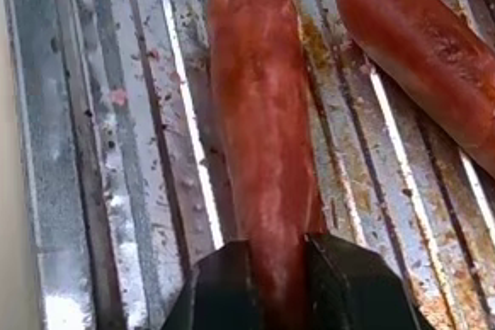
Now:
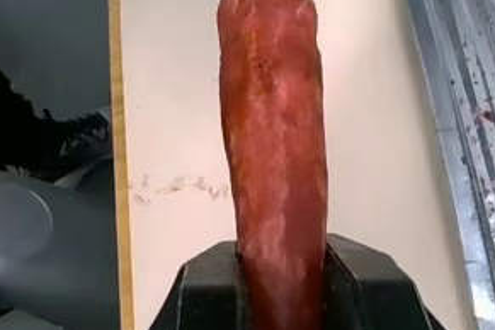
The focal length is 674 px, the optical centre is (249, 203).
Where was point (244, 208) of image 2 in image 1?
moved
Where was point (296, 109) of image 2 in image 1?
moved
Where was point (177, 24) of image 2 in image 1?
out of view
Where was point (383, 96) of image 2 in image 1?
out of view
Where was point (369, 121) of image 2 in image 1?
out of view
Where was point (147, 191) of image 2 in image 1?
out of view
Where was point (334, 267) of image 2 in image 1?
on the gripper
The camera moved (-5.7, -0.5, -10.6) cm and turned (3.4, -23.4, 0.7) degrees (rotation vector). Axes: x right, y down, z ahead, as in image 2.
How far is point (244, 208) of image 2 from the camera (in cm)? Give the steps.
Same point in image 1: it moved, so can't triangulate
Depth by eye ≈ 9.0 cm
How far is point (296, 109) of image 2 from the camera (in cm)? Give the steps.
Same point in image 1: it moved, so can't triangulate
Depth by eye ≈ 9.4 cm
